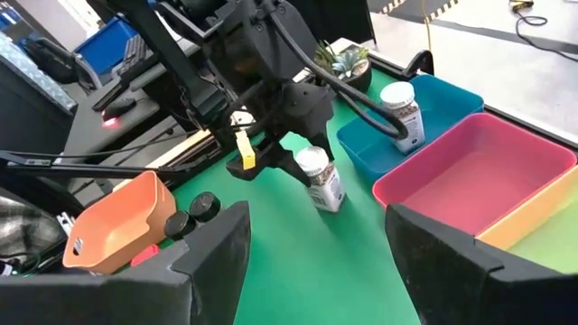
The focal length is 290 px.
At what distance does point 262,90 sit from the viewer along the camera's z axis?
12.55 inches

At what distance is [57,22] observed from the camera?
4.084 m

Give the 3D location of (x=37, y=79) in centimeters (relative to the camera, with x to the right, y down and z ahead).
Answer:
(-265.5, -88.3, 301.2)

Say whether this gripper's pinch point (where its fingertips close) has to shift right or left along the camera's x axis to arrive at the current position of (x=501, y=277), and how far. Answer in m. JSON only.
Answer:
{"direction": "right", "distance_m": 0.030}

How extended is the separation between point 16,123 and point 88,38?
123.8cm

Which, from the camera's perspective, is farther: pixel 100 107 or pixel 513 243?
pixel 100 107

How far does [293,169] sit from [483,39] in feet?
7.236

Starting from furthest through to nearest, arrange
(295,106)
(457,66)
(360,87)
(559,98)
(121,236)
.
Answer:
(457,66)
(559,98)
(121,236)
(360,87)
(295,106)

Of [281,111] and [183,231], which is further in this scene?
[183,231]

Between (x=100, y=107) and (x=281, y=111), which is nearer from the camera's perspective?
(x=281, y=111)

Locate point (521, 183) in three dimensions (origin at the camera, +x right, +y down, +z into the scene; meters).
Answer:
(0.288, 0.024, 0.367)

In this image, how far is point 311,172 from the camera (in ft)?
1.275

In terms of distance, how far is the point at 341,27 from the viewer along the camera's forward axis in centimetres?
217.3

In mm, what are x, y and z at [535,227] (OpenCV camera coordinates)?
(274, 71, 329)

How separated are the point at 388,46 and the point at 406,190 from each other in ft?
7.512

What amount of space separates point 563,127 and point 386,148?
4.478 ft

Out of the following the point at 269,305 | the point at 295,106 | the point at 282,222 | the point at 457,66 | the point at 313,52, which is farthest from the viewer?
the point at 457,66

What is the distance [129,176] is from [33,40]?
10.938 feet

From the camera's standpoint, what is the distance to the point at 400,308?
0.339 m

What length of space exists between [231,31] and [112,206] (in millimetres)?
540

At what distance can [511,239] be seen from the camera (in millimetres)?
319

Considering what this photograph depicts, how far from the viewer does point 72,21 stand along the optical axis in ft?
13.663

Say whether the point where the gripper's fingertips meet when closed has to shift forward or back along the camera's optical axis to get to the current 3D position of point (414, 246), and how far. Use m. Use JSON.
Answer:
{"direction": "back", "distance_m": 0.022}

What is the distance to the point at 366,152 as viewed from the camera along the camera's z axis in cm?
50.8

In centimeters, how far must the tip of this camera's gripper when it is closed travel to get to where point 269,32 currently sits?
19.4

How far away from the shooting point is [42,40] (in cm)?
287.1

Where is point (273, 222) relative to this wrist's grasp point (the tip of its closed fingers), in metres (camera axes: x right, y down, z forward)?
(-0.045, 0.080, 0.391)
